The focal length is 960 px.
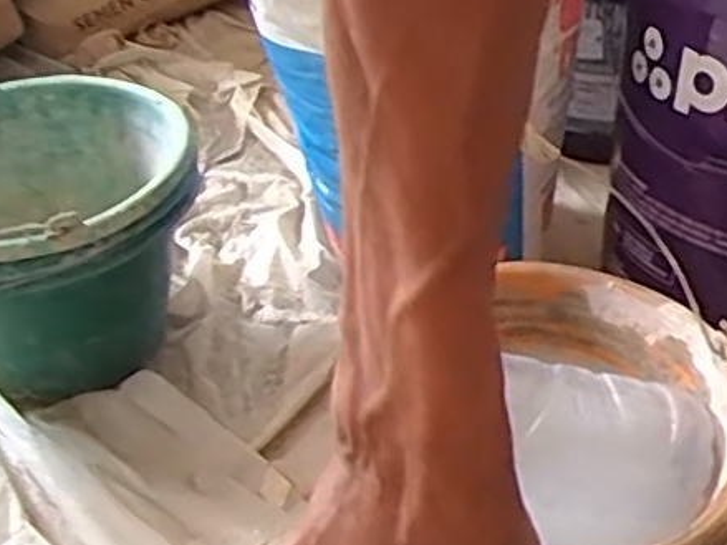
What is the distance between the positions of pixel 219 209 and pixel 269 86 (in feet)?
0.890

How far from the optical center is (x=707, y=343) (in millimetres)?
585

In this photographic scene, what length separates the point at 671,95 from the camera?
2.270ft

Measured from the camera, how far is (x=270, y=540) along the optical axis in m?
0.632

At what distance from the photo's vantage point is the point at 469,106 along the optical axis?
266mm

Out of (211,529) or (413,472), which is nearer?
(413,472)

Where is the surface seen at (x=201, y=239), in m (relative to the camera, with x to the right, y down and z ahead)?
(-0.166, -0.034, 0.977)

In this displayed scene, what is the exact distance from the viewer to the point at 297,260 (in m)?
0.930

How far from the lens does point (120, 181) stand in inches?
34.38

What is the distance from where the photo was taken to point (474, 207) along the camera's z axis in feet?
0.894

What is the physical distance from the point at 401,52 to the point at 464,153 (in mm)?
33

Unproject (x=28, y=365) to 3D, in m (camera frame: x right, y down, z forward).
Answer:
(-0.273, 0.076, 0.781)

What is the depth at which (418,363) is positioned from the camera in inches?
10.82

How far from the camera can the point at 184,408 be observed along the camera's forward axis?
2.489 feet

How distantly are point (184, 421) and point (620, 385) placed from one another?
1.136 ft

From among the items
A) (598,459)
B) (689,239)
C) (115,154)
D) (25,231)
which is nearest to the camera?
(598,459)

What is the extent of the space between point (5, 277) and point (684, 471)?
458 mm

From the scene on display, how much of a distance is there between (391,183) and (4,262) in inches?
18.29

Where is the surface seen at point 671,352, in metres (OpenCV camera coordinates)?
(0.200, 0.052, 0.620)

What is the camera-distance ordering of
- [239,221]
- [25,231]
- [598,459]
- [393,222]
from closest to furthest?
[393,222], [598,459], [25,231], [239,221]

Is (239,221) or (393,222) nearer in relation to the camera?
(393,222)

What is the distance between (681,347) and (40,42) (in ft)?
3.338

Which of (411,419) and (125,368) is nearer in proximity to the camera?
(411,419)
